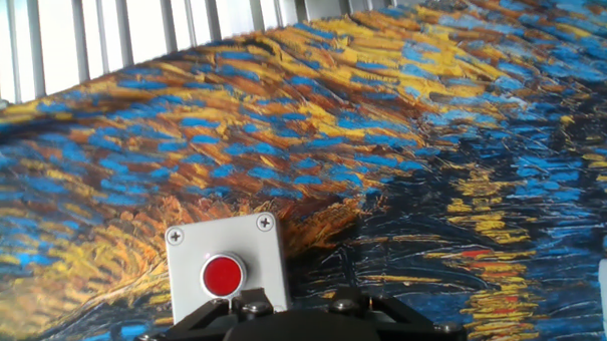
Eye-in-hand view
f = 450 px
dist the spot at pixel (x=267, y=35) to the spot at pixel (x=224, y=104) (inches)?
2.9

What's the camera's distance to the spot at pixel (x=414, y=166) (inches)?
15.3

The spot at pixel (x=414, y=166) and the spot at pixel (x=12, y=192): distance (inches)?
13.5

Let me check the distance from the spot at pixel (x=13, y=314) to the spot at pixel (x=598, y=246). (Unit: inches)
19.3

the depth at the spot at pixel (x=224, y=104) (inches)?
15.6

